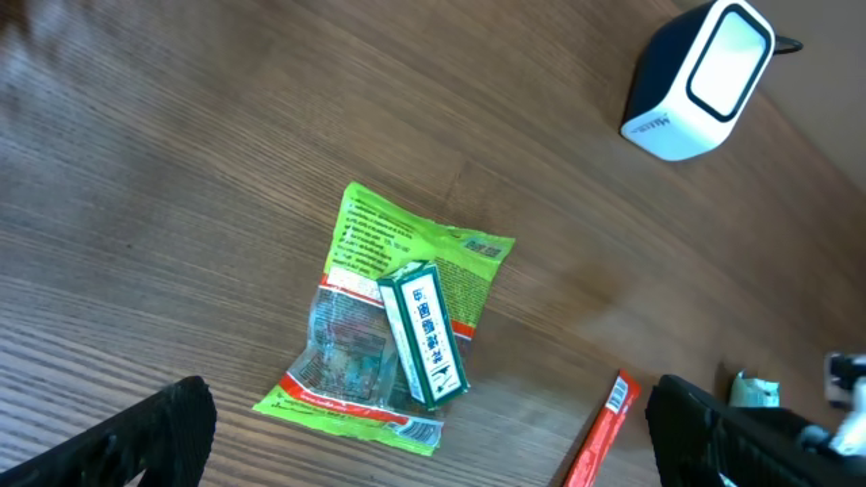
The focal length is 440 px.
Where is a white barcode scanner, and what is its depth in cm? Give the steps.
Pixel: (708, 53)
Edge pixels: (646, 49), (745, 103)
Span in pixels = √((745 − 646)² + (103 − 49)²) = 113 px
Physical span ≈ 10.2 cm
Distance = focal length × physical span / span in pixels = 440 × 10.2 / 113 = 39.7 cm
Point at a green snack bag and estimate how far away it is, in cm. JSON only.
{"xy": [341, 392], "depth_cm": 28.1}
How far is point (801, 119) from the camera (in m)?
0.55
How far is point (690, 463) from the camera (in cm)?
8.2
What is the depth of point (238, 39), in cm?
28.5
